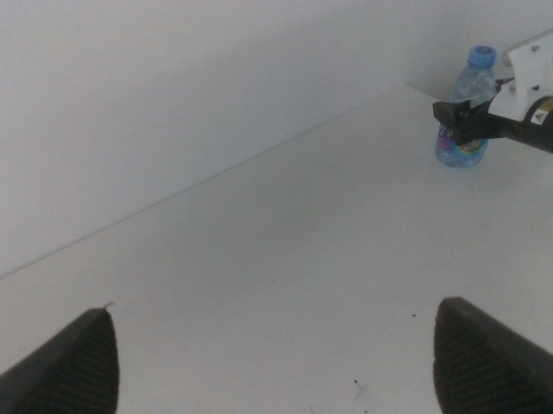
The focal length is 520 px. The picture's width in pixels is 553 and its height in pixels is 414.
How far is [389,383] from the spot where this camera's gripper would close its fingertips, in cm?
41.3

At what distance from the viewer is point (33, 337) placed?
0.556 metres

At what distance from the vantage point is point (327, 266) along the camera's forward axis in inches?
24.00

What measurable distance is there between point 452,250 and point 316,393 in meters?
0.241

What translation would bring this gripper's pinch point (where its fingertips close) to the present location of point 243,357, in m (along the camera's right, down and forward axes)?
(-0.033, 0.120, 0.406)

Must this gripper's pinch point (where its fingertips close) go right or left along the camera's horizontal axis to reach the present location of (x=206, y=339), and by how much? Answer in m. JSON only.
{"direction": "left", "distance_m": 0.073}

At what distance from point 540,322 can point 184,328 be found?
0.363 metres

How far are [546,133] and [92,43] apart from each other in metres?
0.479

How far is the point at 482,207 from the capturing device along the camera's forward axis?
66.3cm

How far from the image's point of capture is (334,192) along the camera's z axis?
27.85 inches

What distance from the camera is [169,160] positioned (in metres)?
0.685

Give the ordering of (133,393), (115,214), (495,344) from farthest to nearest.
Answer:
(115,214), (133,393), (495,344)

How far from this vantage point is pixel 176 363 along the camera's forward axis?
52.3 cm

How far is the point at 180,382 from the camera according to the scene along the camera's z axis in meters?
0.508

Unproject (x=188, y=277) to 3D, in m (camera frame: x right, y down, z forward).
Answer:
(-0.104, 0.083, 0.610)

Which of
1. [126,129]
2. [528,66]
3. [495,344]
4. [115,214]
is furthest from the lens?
[115,214]

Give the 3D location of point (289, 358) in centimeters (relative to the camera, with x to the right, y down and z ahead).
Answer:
(1.3, 15.1, 52.2)

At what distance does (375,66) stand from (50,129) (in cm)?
51.4

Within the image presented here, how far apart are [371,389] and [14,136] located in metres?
0.440

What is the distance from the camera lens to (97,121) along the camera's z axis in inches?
23.23

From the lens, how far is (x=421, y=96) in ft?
2.885

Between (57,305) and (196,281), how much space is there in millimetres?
159

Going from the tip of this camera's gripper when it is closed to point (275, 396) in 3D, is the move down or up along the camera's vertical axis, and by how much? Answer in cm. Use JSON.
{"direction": "down", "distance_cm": 14.7}

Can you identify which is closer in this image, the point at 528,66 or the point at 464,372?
the point at 464,372

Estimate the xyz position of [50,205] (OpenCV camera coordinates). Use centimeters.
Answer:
(-26.7, -0.2, 61.0)

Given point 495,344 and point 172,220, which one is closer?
point 495,344
